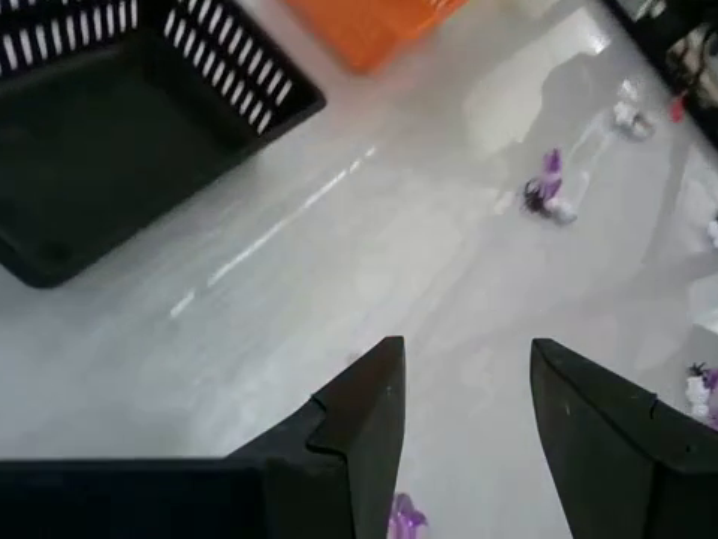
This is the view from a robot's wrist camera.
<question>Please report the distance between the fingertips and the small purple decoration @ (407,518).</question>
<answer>~18.2 centimeters</answer>
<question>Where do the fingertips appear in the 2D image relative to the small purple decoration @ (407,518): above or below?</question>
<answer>above</answer>
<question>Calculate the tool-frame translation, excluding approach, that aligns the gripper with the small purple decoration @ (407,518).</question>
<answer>2.0 centimeters to the left, then 15.2 centimeters down</answer>
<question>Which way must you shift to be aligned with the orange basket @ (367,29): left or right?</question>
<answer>left</answer>
